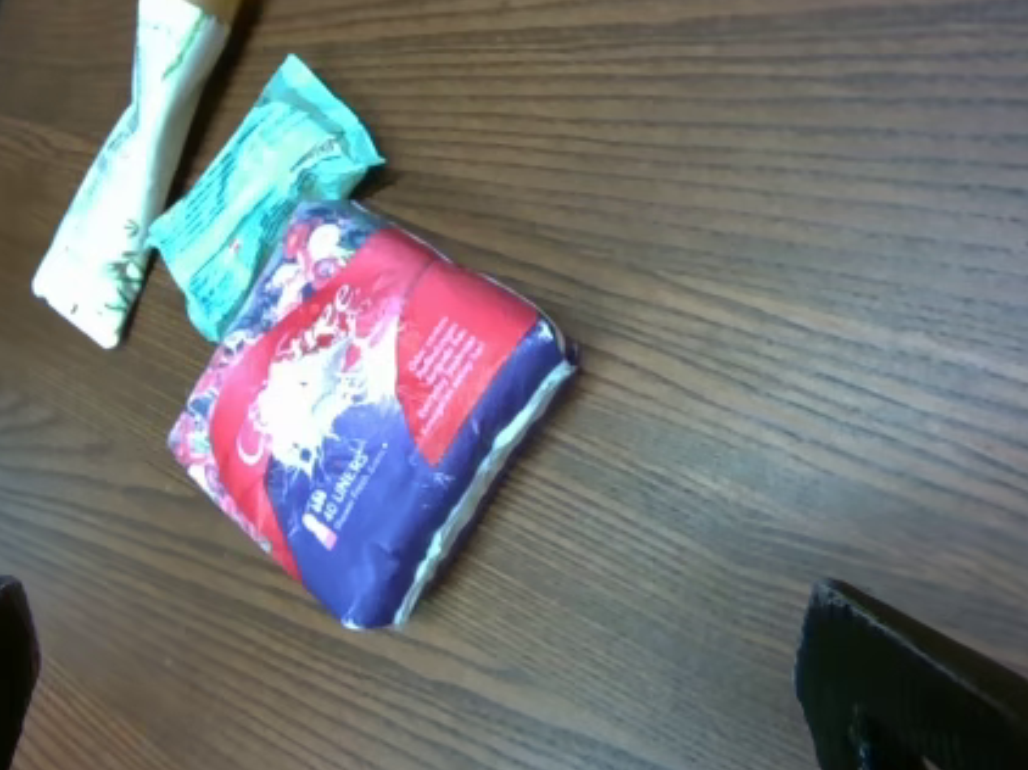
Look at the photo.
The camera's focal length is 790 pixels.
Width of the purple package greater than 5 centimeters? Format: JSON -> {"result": true}
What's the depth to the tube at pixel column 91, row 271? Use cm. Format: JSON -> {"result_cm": 42.6}
